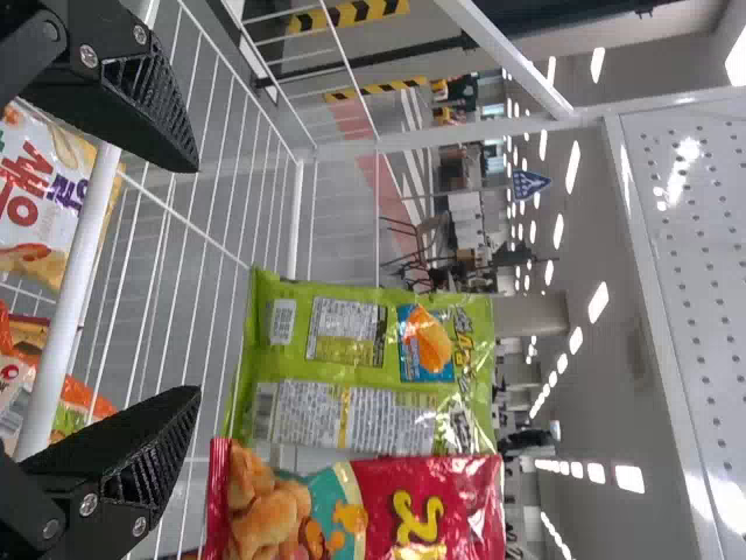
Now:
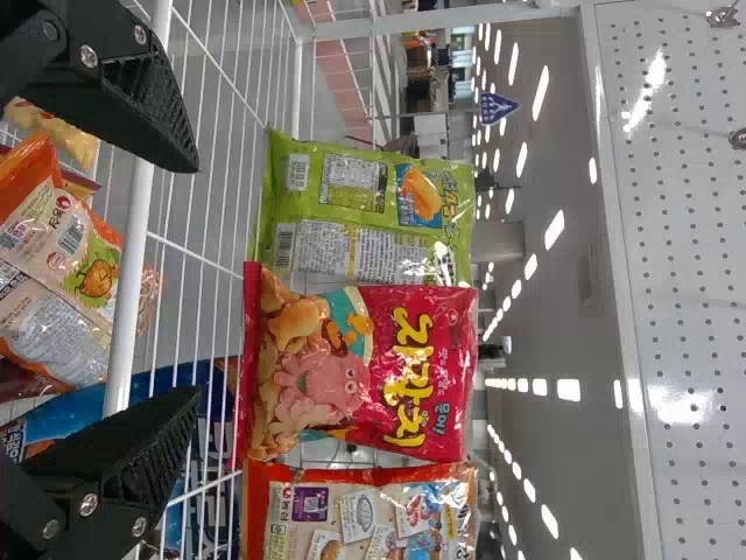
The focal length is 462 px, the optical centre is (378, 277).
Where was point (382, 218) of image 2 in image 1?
[381, 374]
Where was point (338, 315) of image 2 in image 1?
[322, 508]
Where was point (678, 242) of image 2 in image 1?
out of view
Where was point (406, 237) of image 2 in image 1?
[410, 396]
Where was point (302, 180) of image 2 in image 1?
[287, 331]
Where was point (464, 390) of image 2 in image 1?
out of view
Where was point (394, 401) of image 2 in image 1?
out of view
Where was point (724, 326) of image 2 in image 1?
out of view
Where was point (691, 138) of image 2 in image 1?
out of view
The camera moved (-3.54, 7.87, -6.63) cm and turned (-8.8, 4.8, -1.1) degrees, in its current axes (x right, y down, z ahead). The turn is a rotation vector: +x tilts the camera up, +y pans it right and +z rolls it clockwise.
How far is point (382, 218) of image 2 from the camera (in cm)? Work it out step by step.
Same point in image 1: (381, 374)
Lens distortion: small
Corrected for the turn = (381, 374) rotated by (8.8, -4.8, 1.1) degrees = (341, 301)
Parallax in y = 301 - 218 = 83 px
Pixels from centre = 301 - 277 = 24 px
Depth = (focal length * move down - pixels from centre * move ahead) / parallax = (462 * 7.87 - 24 * (-6.63)) / 83 = (3635.94 - (-159.12)) / 83 = 3795.06 / 83 = 45.7 cm
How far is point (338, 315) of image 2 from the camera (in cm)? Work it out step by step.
Same point in image 1: (322, 508)
Lens distortion: small
Corrected for the turn = (322, 508) rotated by (8.8, -4.8, 1.1) degrees = (283, 426)
Parallax in y = 426 - 315 = 111 px
Pixels from centre = 426 - 277 = 149 px
Depth = (focal length * move down - pixels from centre * move ahead) / parallax = (462 * 7.87 - 149 * (-6.63)) / 111 = (3635.94 - (-987.87)) / 111 = 4623.81 / 111 = 41.7 cm
